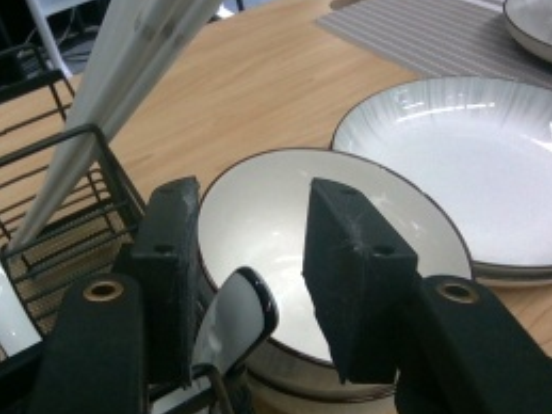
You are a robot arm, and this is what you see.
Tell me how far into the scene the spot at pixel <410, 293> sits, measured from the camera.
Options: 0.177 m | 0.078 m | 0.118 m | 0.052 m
0.078 m
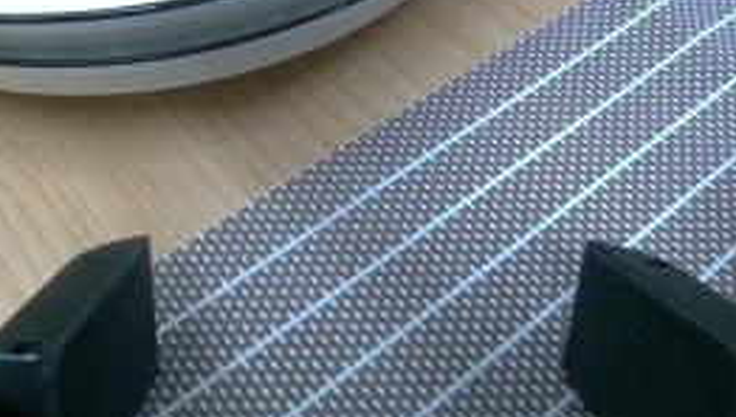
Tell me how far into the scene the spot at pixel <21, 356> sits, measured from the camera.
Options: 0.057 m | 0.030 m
0.057 m
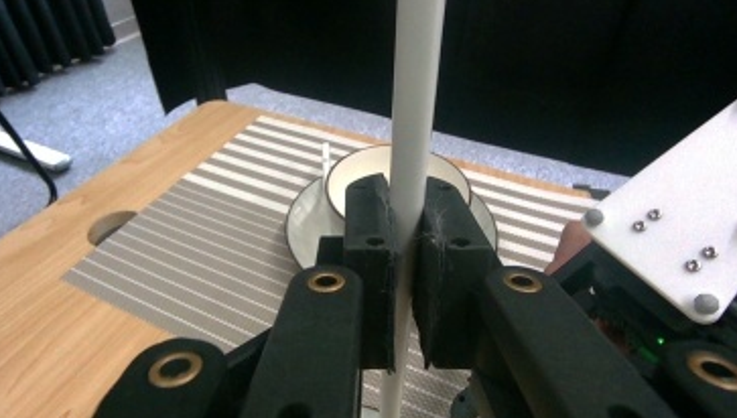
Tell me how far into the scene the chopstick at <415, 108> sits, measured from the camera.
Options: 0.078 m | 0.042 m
0.078 m
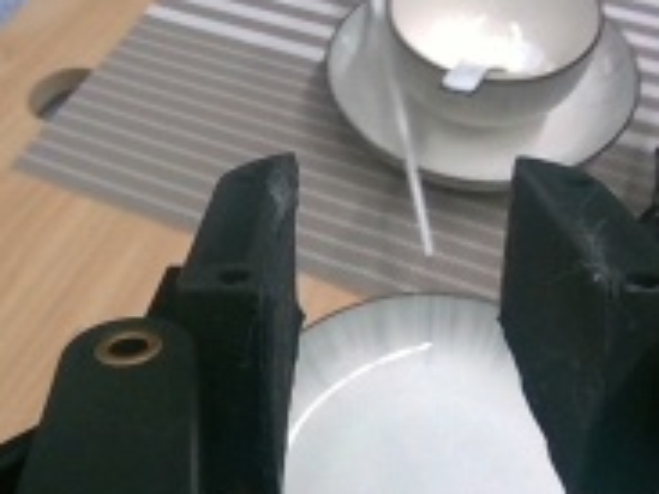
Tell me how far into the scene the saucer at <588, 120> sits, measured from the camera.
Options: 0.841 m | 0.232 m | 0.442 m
0.442 m
